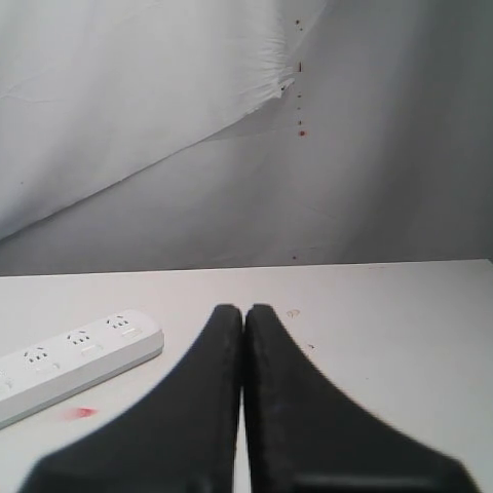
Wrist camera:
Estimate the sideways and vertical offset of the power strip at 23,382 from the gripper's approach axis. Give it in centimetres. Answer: left: 18.5 centimetres, down: 21.0 centimetres
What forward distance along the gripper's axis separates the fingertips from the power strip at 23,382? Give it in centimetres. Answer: approx. 27.1 centimetres
